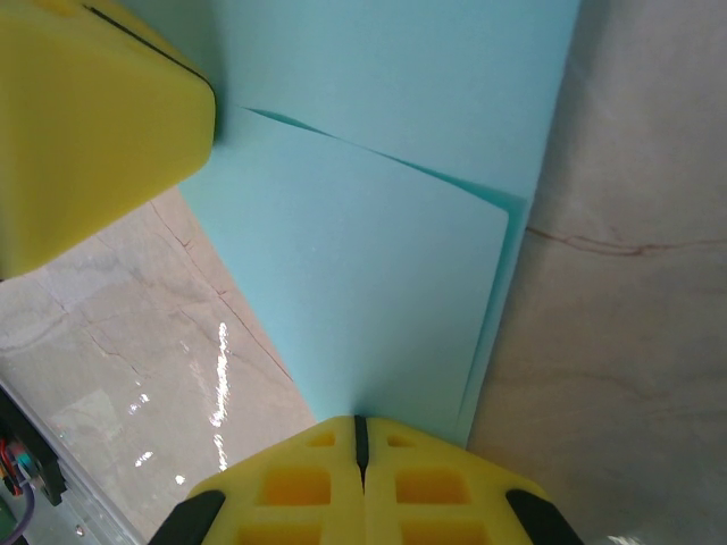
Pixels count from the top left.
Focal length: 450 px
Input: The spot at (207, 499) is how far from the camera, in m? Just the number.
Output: 0.061
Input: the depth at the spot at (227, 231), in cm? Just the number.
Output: 9.6
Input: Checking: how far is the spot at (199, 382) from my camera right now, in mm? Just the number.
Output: 133
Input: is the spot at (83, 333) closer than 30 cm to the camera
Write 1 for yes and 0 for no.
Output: 1
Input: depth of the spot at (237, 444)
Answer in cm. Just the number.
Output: 13.4
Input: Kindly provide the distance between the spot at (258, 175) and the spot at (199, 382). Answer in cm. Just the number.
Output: 7.6
